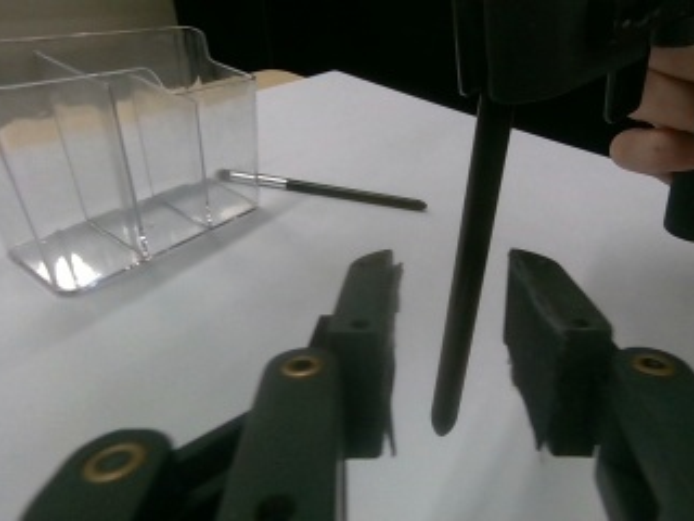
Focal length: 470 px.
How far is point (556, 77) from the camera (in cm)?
8.3
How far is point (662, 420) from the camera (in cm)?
6.0
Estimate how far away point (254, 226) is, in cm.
29.6
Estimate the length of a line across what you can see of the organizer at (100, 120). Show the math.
Actual size ≈ 12.5 cm
Opposite edges: (95, 32), (112, 275)
Apparent size = sqrt((112 - 95)^2 + (275 - 32)^2) = 244 px
